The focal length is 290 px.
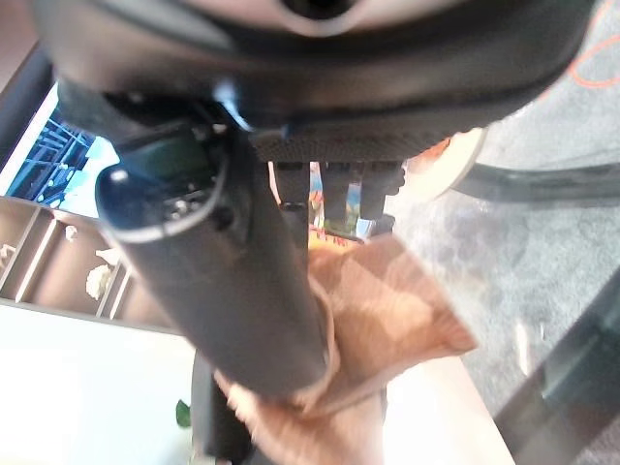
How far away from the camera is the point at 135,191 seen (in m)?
0.057

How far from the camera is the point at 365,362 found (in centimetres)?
11.6

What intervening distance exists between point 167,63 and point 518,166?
901 mm

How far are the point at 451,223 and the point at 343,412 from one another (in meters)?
0.928

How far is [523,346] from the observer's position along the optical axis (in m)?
0.644

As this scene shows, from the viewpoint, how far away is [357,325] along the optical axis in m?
0.126

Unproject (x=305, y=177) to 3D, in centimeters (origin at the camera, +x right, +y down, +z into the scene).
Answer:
(-0.1, -2.5, 11.3)

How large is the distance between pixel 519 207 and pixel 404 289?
776 millimetres

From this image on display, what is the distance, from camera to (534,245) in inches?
26.57

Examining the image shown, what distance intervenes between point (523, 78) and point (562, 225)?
2.530 feet

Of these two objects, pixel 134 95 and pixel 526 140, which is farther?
pixel 526 140

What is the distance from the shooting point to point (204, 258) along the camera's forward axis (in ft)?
0.188

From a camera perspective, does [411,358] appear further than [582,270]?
No

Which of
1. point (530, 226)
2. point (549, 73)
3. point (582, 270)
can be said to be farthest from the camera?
point (530, 226)

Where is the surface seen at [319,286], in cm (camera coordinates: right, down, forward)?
(0.4, 1.7, 11.1)

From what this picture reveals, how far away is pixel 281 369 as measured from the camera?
0.092 meters

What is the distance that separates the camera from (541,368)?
10.48 inches

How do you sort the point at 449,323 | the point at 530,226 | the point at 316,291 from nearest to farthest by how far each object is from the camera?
the point at 316,291 → the point at 449,323 → the point at 530,226

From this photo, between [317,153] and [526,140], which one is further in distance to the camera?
[526,140]

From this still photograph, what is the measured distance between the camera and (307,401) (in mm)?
114

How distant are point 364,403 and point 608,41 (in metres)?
0.925

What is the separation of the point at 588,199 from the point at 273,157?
773 mm

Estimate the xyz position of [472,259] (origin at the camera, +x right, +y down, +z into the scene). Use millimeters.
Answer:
(459, 50, 829)
